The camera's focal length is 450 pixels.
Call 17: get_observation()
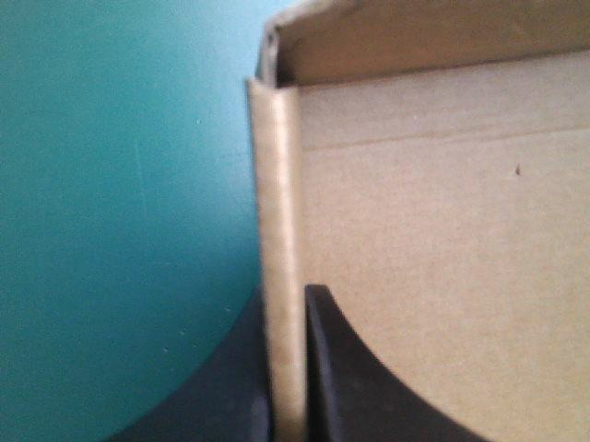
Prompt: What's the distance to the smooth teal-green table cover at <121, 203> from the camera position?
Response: 11.2 inches

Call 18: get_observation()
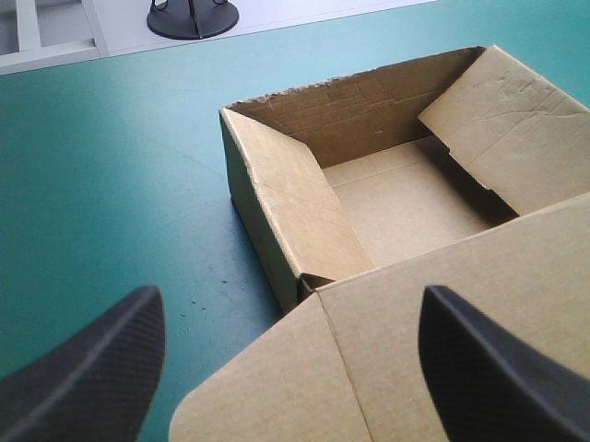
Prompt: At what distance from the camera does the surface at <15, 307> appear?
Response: 14.4 inches

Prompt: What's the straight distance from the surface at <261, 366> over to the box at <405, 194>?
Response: 11.0 inches

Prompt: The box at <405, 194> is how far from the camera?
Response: 17.8 inches

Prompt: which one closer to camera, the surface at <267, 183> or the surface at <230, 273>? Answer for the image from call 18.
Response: the surface at <267, 183>

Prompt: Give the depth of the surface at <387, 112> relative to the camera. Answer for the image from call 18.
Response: 18.3 inches

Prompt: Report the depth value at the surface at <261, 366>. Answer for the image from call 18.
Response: 8.6 inches

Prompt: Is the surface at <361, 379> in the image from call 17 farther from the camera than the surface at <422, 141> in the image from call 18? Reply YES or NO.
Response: NO

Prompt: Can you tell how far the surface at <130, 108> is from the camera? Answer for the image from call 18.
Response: 21.8 inches

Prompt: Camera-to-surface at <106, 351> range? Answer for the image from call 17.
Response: 10.8 inches

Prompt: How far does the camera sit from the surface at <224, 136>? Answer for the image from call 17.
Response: 11.5 inches

